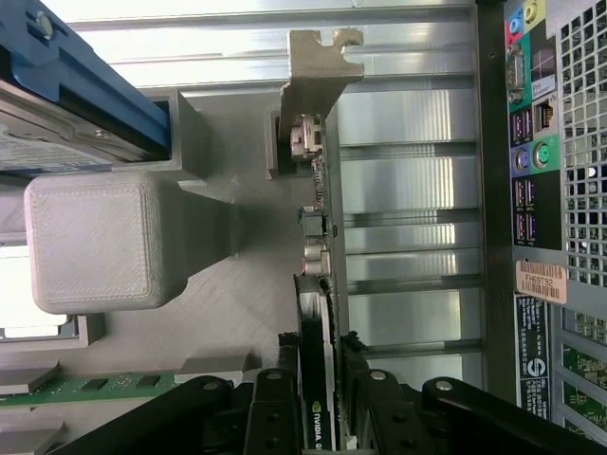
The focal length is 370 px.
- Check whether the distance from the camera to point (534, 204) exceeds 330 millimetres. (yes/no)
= No.
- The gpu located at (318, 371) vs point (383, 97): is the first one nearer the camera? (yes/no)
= Yes.
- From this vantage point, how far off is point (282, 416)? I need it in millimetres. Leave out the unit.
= 81
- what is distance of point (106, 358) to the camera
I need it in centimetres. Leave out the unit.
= 21.3
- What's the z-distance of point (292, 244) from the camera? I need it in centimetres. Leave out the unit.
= 21.5
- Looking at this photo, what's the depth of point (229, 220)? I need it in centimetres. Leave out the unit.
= 20.8
